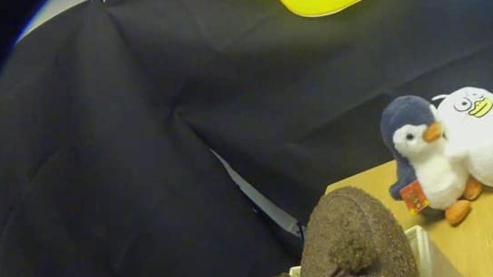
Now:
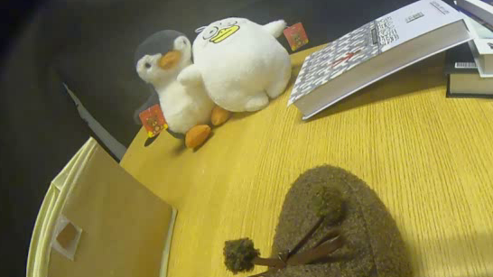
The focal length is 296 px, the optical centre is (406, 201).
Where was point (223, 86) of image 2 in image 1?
out of view
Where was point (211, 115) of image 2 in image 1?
[467, 190]
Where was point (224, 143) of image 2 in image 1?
out of view
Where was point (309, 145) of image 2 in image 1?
out of view
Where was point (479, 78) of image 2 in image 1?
out of view
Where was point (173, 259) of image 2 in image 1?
out of view
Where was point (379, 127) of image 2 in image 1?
out of view
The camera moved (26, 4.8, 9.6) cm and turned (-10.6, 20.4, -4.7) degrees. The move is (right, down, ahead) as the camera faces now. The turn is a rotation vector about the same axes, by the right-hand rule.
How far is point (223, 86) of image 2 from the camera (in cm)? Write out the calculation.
In image 1: out of view, so can't triangulate
Depth by eye ≈ 35.1 cm
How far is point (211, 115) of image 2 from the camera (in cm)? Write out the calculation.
In image 1: (467, 190)
Lens distortion: too large to triangulate
Depth by eye ≈ 40.3 cm
